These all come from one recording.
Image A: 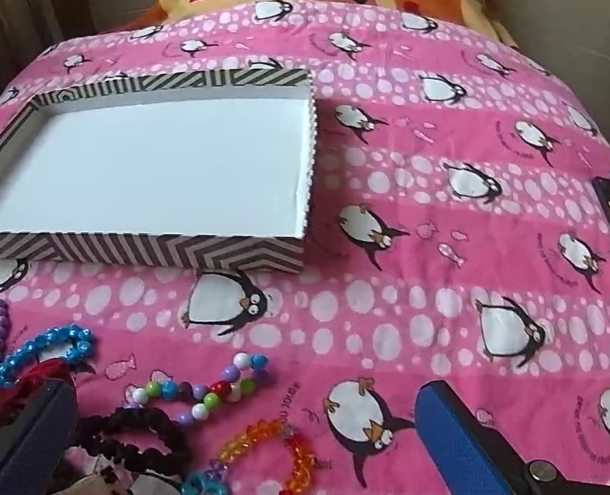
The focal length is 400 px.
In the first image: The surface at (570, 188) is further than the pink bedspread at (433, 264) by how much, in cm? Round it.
6
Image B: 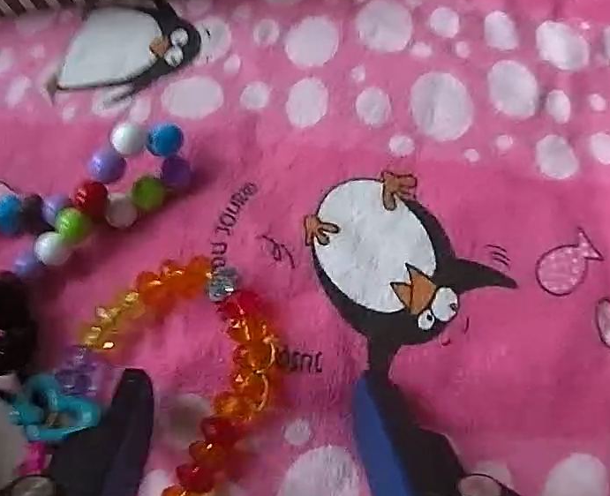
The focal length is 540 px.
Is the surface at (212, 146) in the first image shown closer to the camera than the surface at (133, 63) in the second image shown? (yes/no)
no
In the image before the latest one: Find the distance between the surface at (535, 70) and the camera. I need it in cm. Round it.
46
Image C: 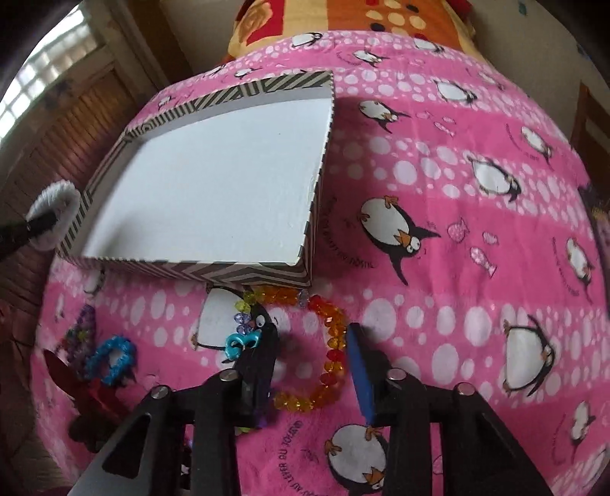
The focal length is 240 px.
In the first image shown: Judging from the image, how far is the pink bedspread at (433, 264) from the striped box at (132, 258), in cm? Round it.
21
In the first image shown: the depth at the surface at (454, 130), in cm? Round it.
37
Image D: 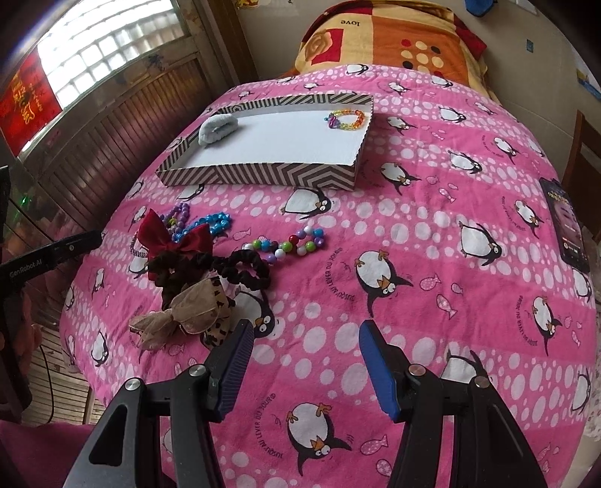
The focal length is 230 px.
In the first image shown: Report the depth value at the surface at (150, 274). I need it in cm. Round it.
26
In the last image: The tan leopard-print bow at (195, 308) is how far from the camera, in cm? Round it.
17
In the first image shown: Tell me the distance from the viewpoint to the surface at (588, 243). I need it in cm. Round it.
29
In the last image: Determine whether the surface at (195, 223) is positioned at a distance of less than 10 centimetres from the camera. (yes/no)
no
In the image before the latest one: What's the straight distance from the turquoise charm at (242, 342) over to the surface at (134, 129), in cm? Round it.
37
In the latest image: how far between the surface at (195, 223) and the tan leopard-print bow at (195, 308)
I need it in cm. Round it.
14
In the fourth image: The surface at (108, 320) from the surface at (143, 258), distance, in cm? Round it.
10
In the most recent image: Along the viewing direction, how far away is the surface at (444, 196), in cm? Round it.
22
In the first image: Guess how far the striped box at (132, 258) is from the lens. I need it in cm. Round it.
26
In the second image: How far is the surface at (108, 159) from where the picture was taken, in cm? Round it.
13
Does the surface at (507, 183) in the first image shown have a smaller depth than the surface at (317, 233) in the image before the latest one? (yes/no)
no
